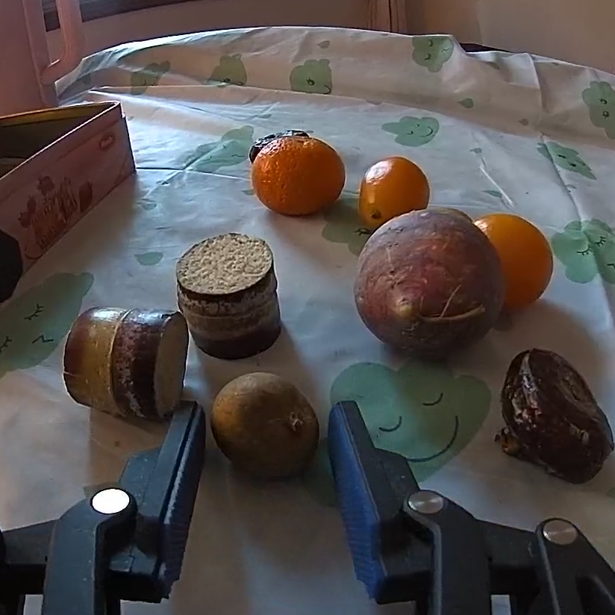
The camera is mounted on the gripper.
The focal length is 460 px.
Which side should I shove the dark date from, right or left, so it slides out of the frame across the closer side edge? left
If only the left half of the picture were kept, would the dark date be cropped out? yes
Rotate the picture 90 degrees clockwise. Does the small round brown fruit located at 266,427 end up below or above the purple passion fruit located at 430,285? above
